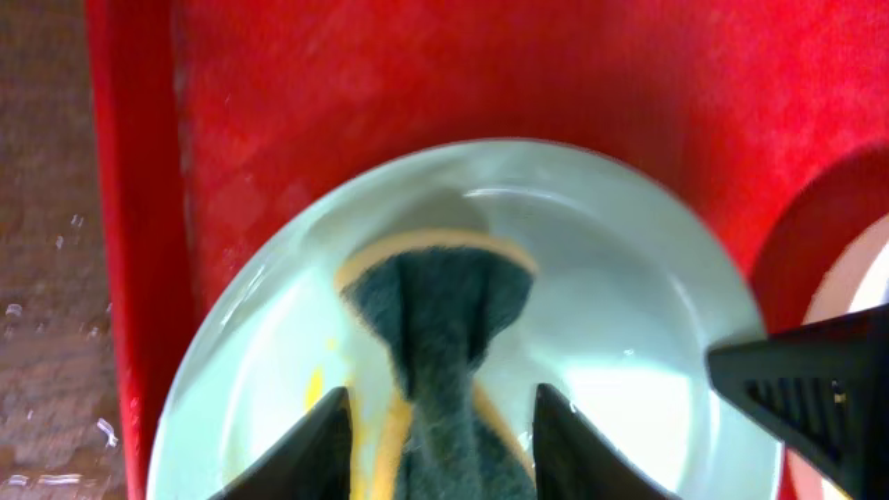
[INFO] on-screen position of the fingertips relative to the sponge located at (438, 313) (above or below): below
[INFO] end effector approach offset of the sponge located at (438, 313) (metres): 0.03
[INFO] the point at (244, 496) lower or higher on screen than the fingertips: lower
